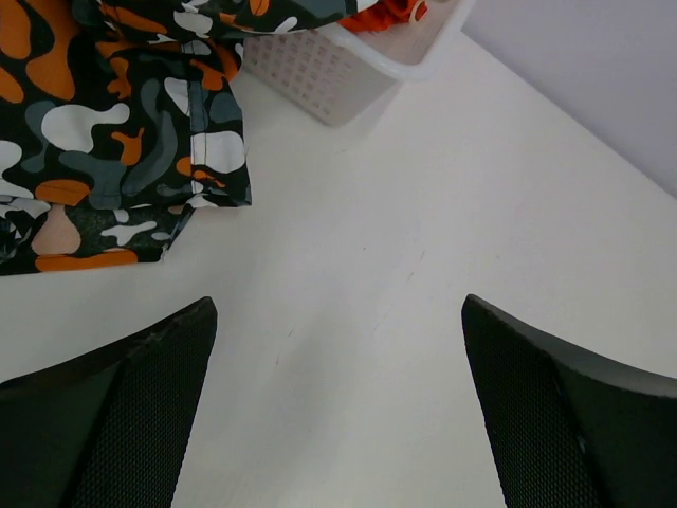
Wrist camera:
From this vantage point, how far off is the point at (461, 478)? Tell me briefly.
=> About 270 mm from the camera.
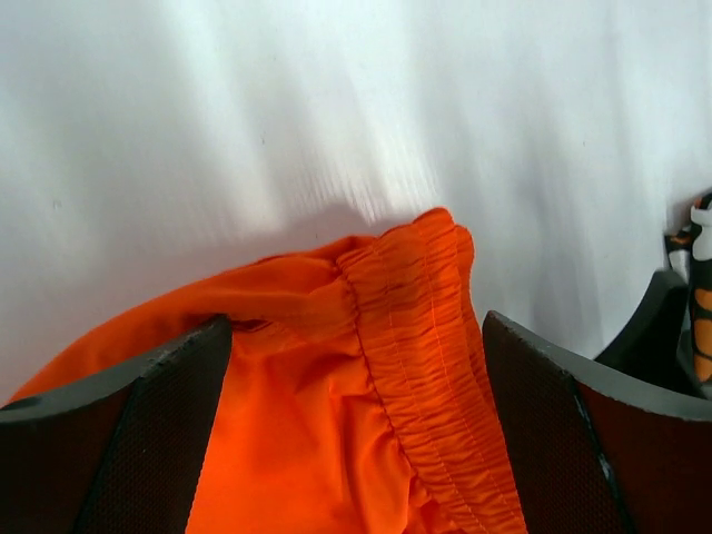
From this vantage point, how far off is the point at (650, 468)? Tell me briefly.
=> About 63 mm from the camera.
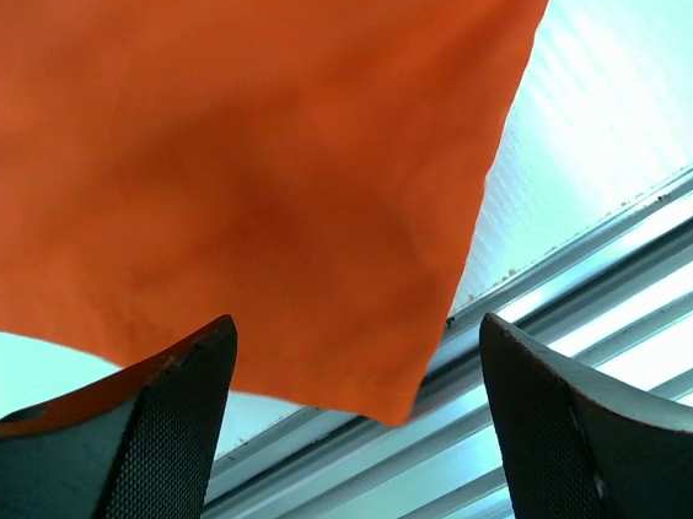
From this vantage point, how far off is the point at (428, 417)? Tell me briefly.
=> About 204 mm from the camera.
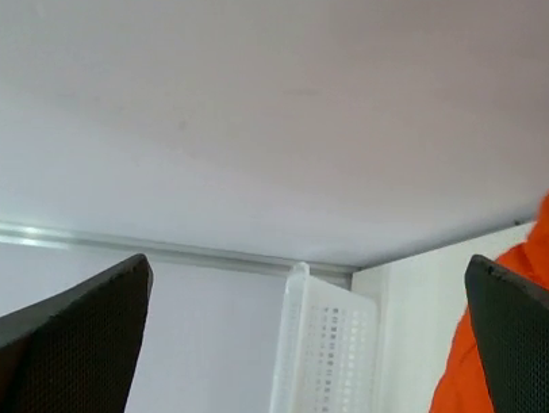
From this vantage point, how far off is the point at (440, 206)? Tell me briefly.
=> About 368 mm from the camera.
